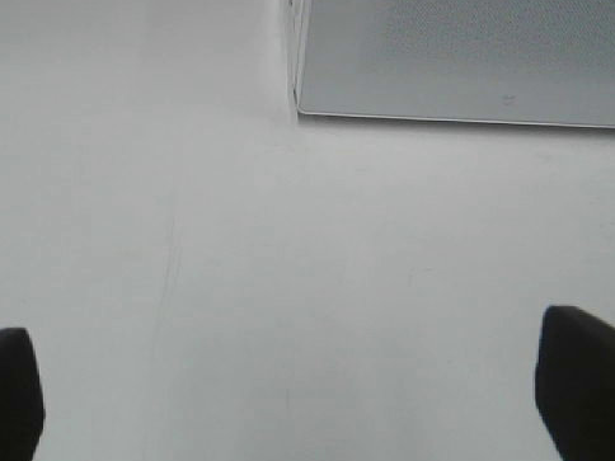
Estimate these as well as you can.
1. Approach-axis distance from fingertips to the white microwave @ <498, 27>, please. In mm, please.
382mm
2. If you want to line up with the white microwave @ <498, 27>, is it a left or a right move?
right
